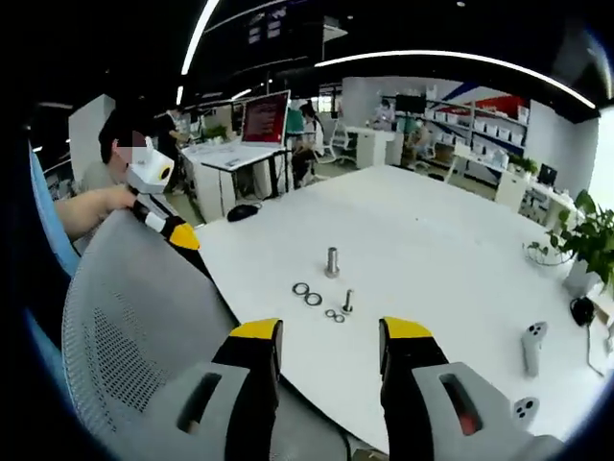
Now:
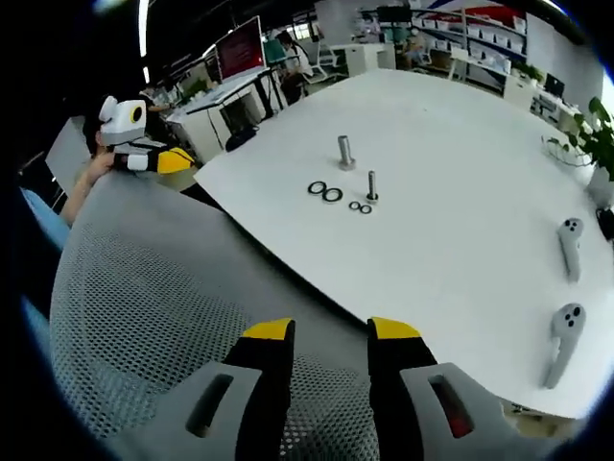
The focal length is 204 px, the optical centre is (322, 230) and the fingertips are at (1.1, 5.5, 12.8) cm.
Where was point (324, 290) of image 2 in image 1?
[291, 380]
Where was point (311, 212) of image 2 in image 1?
[291, 311]
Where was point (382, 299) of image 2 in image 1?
[344, 400]
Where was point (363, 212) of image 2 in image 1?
[336, 320]
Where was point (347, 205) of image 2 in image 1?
[324, 311]
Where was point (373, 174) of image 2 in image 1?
[351, 293]
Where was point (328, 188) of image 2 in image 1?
[310, 292]
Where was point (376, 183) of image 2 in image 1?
[352, 300]
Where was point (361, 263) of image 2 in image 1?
[326, 365]
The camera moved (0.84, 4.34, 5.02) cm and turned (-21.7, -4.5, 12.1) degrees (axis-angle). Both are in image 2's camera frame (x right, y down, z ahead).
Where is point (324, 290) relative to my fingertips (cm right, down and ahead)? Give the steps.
In image 1: (291, 380)
Lens distortion: too large to triangulate
Depth: about 25.2 cm
Right of the camera: about 0.3 cm
Down from the camera: about 7.7 cm
From the fingertips = (right, down, depth) - fingertips = (0.3, 7.7, 25.2) - (1.1, 5.5, 12.8) = (-0.8, 2.2, 12.4) cm
If I closed now, would that point be between the fingertips? no
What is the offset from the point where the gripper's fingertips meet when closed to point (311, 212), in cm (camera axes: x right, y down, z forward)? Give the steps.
In image 1: (291, 311)
Lens distortion: too large to triangulate
Depth: about 33.3 cm
Right of the camera = (x - centre x) * depth / focal length = (311 - 322) * 33.3 / 204 = -1.8 cm
Down from the camera = (y - centre y) * depth / focal length = (212 - 230) * 33.3 / 204 = -2.9 cm
From the fingertips = (right, down, depth) - fingertips = (-1.8, -2.9, 33.3) - (1.1, 5.5, 12.8) = (-2.9, -8.4, 20.5) cm
If I closed now, would that point be between the fingertips? no
